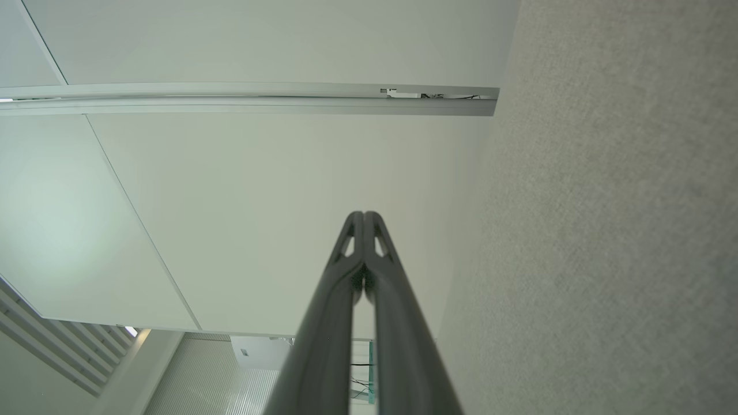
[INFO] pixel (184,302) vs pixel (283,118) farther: Pixel (184,302).
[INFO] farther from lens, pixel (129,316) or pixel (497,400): Pixel (129,316).
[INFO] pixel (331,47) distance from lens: 59 centimetres.
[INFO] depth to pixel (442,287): 98 centimetres.
